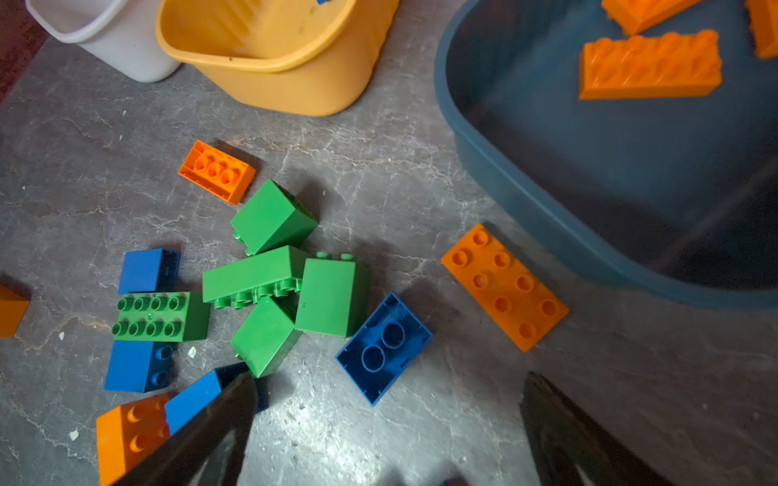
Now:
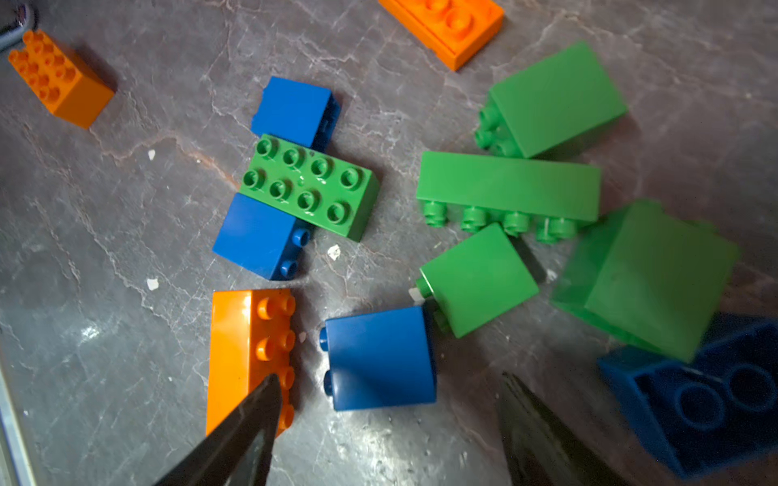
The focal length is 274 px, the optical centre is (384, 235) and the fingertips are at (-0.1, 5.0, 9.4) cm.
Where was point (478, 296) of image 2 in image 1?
[264, 345]
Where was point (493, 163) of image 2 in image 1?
[236, 265]
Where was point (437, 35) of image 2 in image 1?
[220, 187]
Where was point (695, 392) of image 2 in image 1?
[369, 350]
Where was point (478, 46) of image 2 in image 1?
[245, 184]
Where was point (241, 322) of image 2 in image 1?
[115, 431]
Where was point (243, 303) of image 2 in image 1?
[115, 417]
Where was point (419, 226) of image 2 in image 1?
[239, 311]
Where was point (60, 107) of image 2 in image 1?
out of view
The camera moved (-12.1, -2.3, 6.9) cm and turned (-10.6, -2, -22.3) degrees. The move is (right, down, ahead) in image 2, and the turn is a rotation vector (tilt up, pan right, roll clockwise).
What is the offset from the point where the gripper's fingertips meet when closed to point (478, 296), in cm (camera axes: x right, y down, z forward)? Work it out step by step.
In image 1: (264, 345)
Lens distortion: small
With the camera's turn undone = (264, 345) rotated by (10.6, 2, 22.3) degrees = (258, 242)
Parallax in x = 258 − 478 = -220 px
Pixels from centre = 258 − 384 = -126 px
Depth = (focal length × move right − pixels from centre × move ahead) / parallax = (274 × (-12.1) − (-126) × 6.9) / (-220) = (-3315.4 − (-869.4)) / (-220) = -2446 / (-220) = 11.1 cm
Right of the camera ≈ 3.8 cm
Down from the camera ≈ 2.3 cm
Offset = (right, down, depth) − fingertips = (3.8, 2.3, 11.1) − (-0.1, 5.0, 9.4) = (3.9, -2.7, 1.7) cm
Between the fingers? no
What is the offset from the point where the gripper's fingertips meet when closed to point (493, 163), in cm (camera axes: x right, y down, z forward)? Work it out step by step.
In image 1: (236, 265)
Lens distortion: small
With the camera's turn undone = (236, 265) rotated by (10.6, 2, 22.3) degrees = (255, 159)
Parallax in x = 255 − 493 = -238 px
Pixels from centre = 255 − 384 = -129 px
Depth = (focal length × move right − pixels from centre × move ahead) / parallax = (274 × (-12.1) − (-129) × 6.9) / (-238) = (-3315.4 − (-890.1)) / (-238) = -2425.3 / (-238) = 10.2 cm
Right of the camera ≈ 4.1 cm
Down from the camera ≈ -2.5 cm
Offset = (right, down, depth) − fingertips = (4.1, -2.5, 10.2) − (-0.1, 5.0, 9.4) = (4.2, -7.5, 0.8) cm
Between the fingers? no
